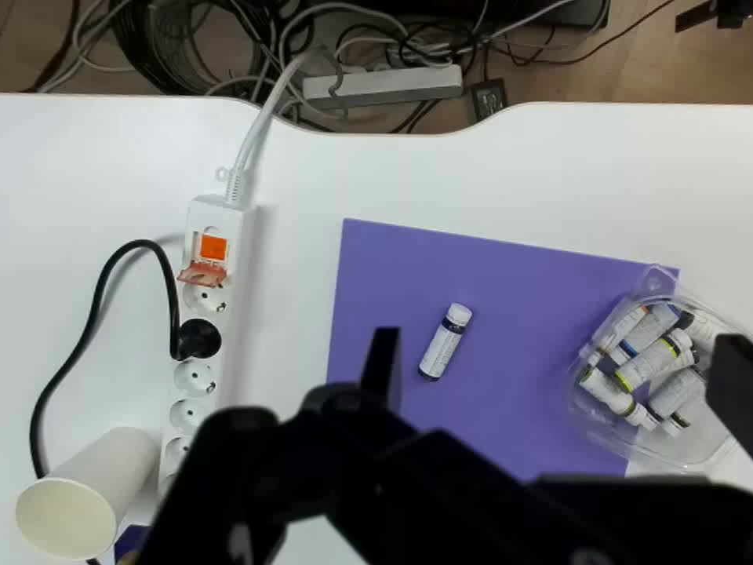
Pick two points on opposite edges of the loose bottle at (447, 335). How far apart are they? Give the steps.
Physical size: about 8.1 cm
Opposite edges: (426, 378), (463, 305)
Size in the image = sqrt((463 - 426)^2 + (378 - 305)^2) = 82 px
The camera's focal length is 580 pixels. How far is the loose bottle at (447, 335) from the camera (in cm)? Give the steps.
Depth = focal length * physical size / size in the image = 580 * 8.1 / 82 = 57.3 cm
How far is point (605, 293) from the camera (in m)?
0.565
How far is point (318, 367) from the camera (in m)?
0.583
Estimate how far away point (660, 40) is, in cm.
121.1
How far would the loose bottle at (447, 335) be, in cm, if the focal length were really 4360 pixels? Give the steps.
Depth = focal length * physical size / size in the image = 4360 * 8.1 / 82 = 430.7 cm
